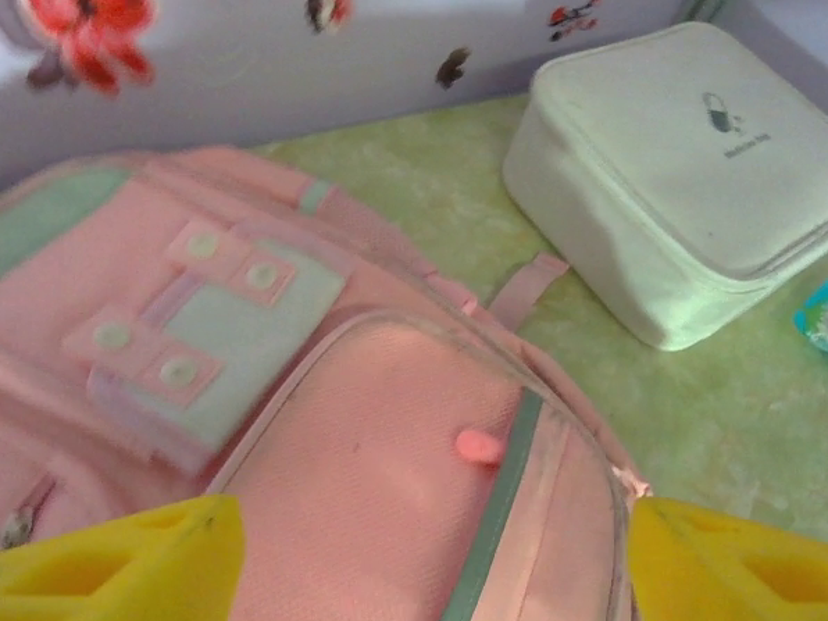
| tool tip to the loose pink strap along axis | 12.3 inches |
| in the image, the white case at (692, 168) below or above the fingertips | Above |
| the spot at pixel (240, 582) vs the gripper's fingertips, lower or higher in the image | Lower |
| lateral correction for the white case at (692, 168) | Right |
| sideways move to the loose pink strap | 2.8 inches right |
